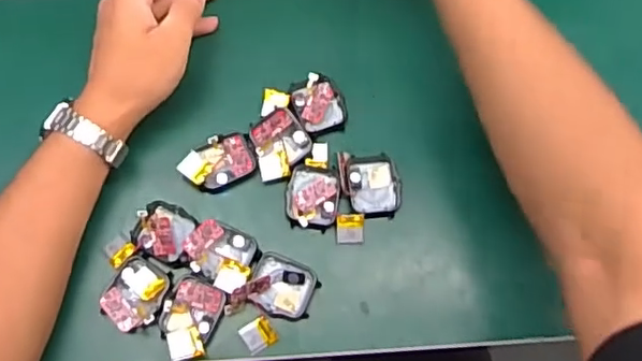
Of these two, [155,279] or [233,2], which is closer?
[155,279]

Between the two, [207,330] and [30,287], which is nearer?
[30,287]

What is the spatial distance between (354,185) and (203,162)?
111 millimetres

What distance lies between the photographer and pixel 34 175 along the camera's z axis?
1.253ft

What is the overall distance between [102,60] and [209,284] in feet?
0.553

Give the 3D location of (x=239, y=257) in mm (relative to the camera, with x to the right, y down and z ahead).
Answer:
(-57, 54, 436)

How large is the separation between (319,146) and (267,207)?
0.194 ft

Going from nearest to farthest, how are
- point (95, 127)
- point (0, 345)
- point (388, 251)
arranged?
point (0, 345) < point (95, 127) < point (388, 251)

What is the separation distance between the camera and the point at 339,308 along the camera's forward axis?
0.437 meters

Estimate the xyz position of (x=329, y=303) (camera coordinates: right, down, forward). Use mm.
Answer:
(5, 85, 437)

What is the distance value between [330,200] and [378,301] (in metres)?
0.078

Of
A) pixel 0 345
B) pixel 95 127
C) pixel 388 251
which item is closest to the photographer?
pixel 0 345

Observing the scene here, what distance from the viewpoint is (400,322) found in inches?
17.27

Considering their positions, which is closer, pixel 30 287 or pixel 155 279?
pixel 30 287

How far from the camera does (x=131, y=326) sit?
40.9 centimetres

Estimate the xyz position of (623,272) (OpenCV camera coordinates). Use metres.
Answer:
(0.159, 0.048, 0.346)

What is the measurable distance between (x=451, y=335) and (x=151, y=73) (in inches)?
10.66

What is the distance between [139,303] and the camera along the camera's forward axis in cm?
41.3

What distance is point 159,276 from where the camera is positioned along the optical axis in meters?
0.424

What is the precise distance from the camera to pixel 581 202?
36.2 cm

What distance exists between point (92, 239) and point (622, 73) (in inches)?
17.05

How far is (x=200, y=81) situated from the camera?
48.3 cm

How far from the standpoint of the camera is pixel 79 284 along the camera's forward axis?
16.42 inches
